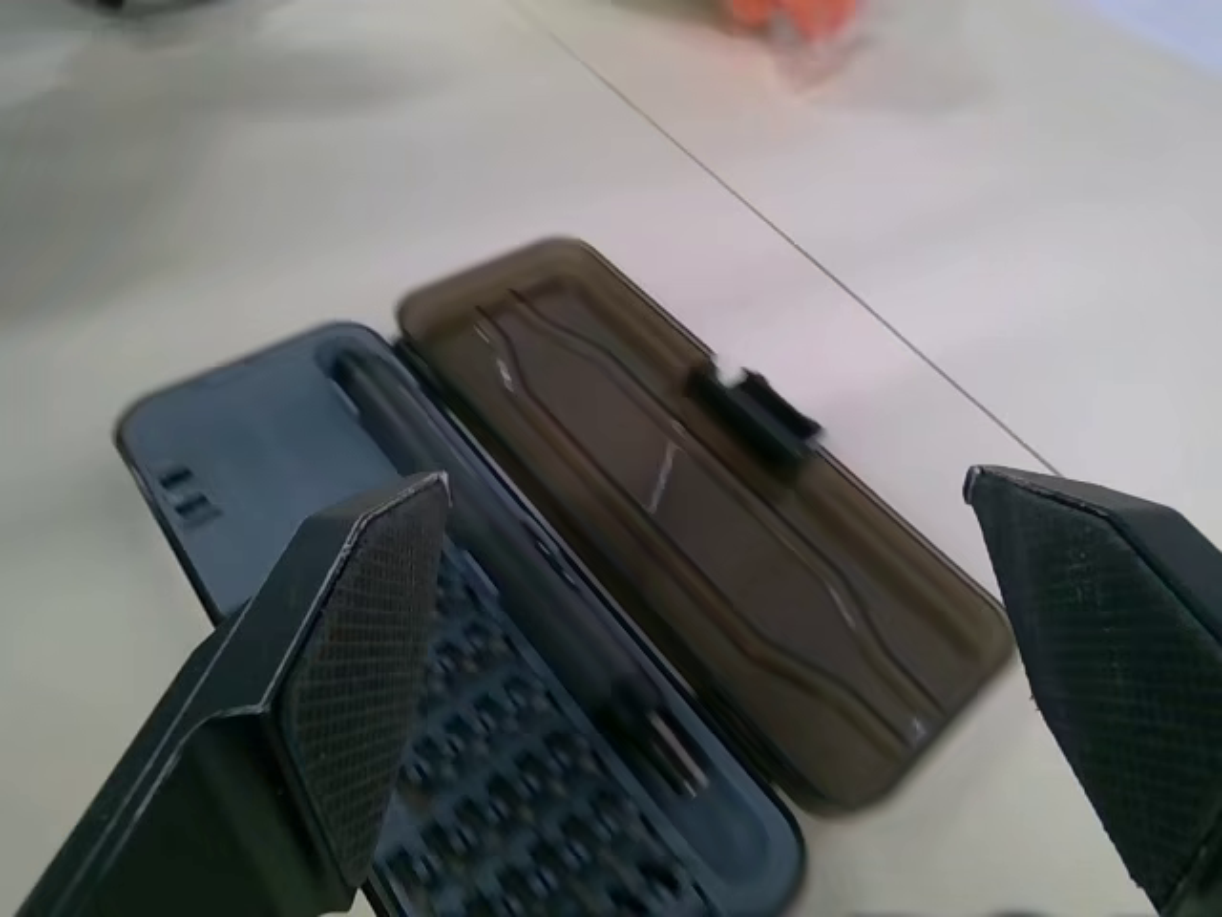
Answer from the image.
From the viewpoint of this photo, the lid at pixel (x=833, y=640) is 21 centimeters away.
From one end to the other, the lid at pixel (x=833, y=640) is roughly 22 centimeters.
